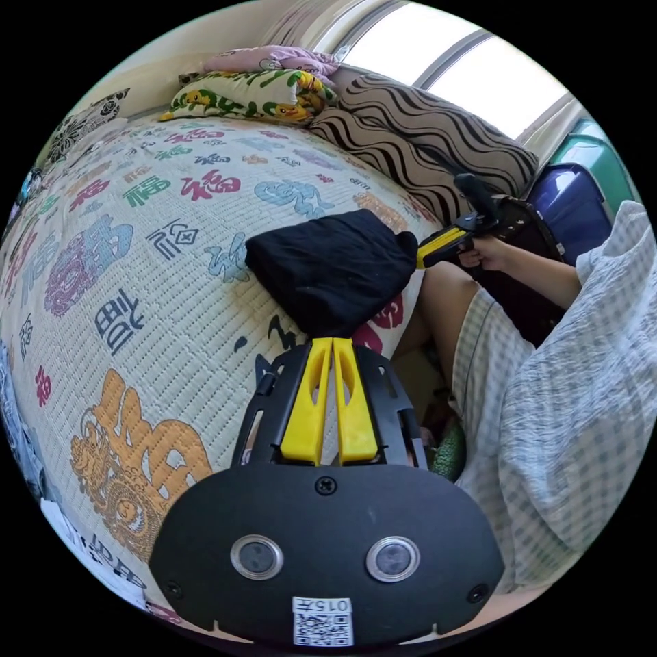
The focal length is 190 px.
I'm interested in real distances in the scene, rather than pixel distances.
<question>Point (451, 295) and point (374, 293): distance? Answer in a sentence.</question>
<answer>They're about 24.1 centimeters apart.</answer>
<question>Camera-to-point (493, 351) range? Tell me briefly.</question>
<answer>24.6 centimeters or so.</answer>
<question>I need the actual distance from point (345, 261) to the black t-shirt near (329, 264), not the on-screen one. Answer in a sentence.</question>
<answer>The distance is about 2.2 centimeters.</answer>
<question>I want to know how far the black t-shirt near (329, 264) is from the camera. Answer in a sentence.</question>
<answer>It's roughly 20.8 centimeters from the lens.</answer>
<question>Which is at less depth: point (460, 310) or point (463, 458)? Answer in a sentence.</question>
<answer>Point (463, 458) is nearer.</answer>
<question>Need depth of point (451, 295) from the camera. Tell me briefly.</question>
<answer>Around 35.0 centimeters.</answer>
